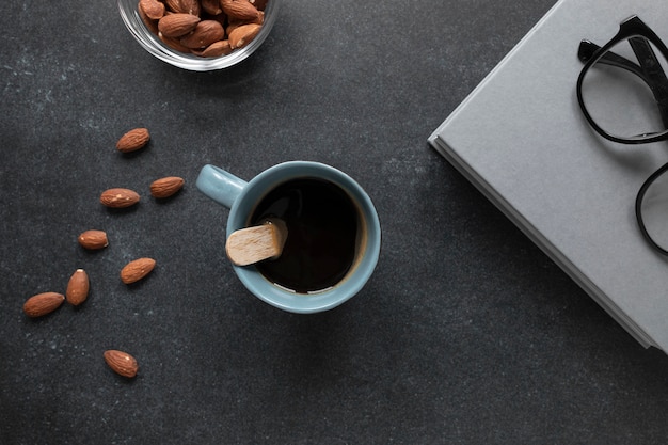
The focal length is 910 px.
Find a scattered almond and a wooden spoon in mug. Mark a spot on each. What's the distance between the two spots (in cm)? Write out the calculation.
Scattered almond: at (43, 304), depth ≈ 50.4 cm
Wooden spoon in mug: at (256, 242), depth ≈ 44.8 cm
Offset in the image plane ≈ 12.9 cm
Depth offset = 50.4 - 44.8 = 5.6 cm
Total distance = √(offset in the image plane² + depth offset²) = √(12.9² + 5.6²) = 14.1 cm
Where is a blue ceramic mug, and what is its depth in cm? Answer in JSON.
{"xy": [272, 183], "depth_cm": 46.1}
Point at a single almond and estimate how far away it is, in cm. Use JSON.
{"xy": [204, 34], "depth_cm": 48.8}
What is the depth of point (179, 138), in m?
0.506
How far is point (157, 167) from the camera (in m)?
0.507
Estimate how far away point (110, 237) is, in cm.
50.8
